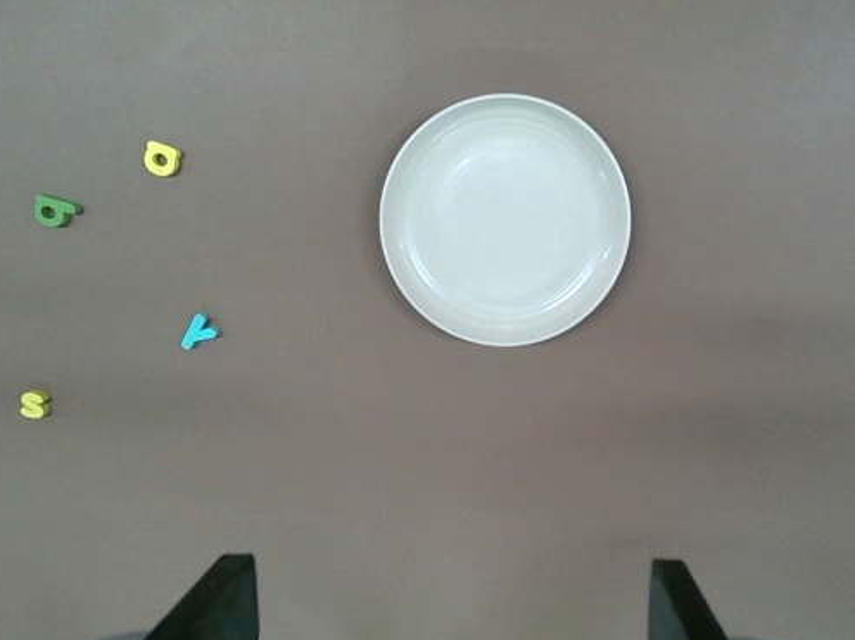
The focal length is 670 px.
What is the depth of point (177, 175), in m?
0.542
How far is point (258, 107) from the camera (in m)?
0.528
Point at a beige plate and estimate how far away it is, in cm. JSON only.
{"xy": [505, 219], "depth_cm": 54.5}
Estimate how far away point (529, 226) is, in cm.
54.6
